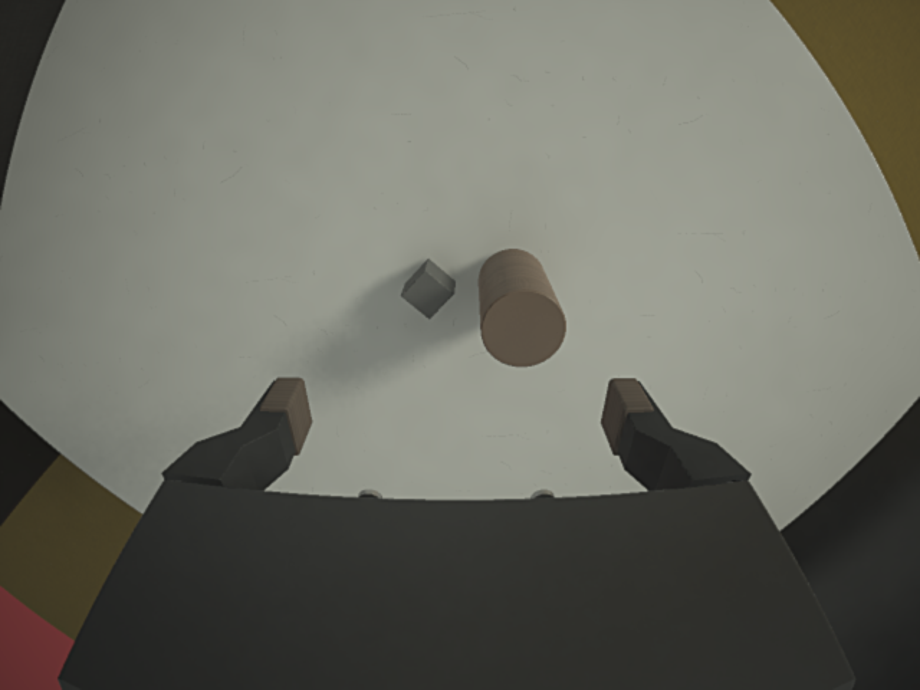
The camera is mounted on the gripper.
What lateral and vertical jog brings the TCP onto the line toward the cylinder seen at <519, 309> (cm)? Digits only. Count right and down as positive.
[2.6, -0.4]
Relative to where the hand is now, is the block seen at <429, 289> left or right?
left
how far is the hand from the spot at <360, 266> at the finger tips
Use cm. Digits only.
13.6
